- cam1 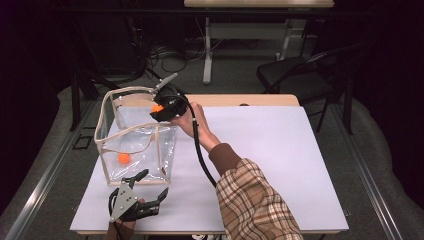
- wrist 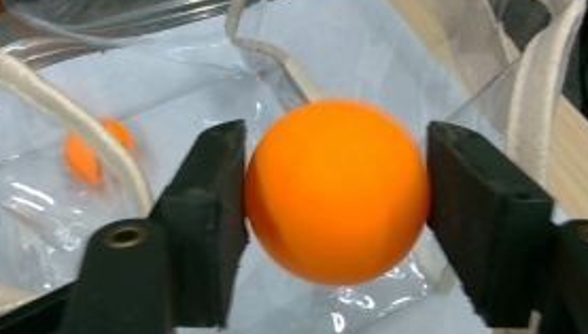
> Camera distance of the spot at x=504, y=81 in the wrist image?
12.5 cm.
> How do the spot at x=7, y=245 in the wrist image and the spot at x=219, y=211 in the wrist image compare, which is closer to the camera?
The spot at x=219, y=211 in the wrist image.
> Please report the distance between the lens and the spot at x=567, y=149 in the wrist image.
36.9 cm.
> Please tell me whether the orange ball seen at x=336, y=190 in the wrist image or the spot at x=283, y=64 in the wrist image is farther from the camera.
The spot at x=283, y=64 in the wrist image.
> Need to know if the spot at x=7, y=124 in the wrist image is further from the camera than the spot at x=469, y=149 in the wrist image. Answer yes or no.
Yes.
